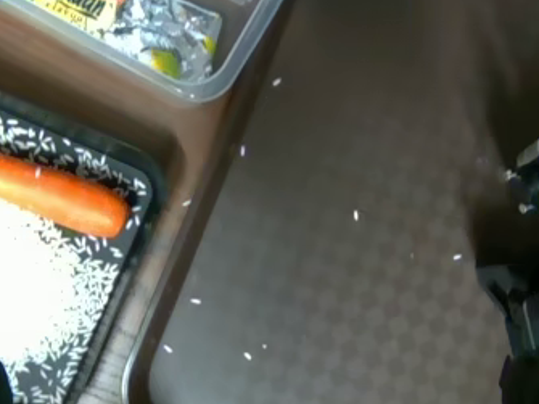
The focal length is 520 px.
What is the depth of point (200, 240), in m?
0.334
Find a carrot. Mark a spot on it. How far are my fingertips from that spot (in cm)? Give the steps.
Where the fingertips would meet: at (252, 380), depth ≈ 9.5 cm
Carrot: at (49, 192), depth ≈ 29.8 cm
Ahead = object depth − fingertip depth = 29.8 − 9.5 = 20.3 cm
Right of the fingertips ≈ -11.8 cm
Down from the fingertips ≈ -3.6 cm
Distance = √(ahead² + right² + down²) = √(20.3² + (-11.8)² + (-3.6)²) = 23.8 cm
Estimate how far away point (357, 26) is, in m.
0.348
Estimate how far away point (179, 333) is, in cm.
33.1
